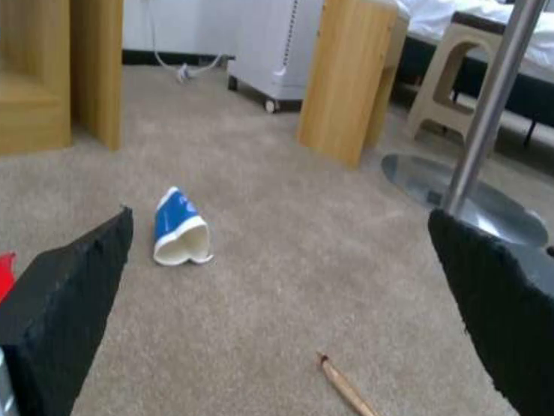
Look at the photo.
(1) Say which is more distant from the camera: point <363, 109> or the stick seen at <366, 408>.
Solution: point <363, 109>
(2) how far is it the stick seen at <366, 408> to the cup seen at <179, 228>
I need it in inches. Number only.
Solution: 14.2
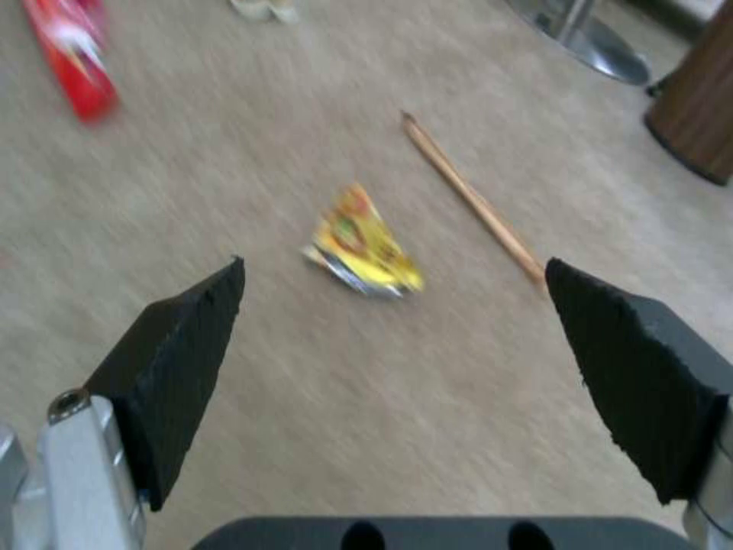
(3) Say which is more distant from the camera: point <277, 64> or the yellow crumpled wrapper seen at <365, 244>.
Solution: point <277, 64>
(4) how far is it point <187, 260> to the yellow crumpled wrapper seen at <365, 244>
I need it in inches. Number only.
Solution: 6.5
